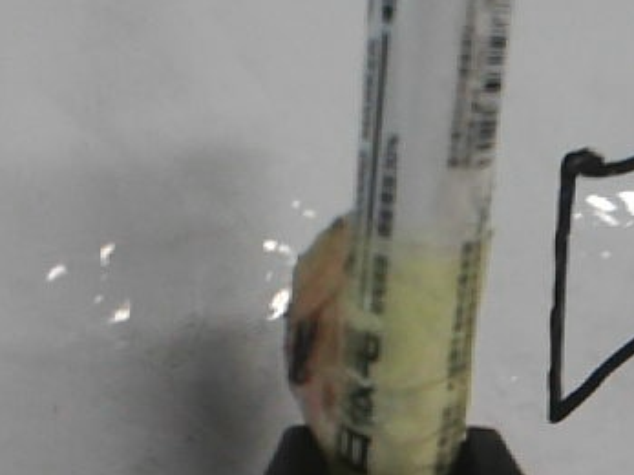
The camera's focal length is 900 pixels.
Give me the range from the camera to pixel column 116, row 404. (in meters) Approximately 0.156 metres.
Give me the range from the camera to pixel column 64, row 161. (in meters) Approximately 0.151 metres.
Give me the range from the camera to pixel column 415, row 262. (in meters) Approximately 0.102 metres.
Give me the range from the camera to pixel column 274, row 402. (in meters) Approximately 0.167 metres.
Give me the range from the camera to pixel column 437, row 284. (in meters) Approximately 0.102 metres.
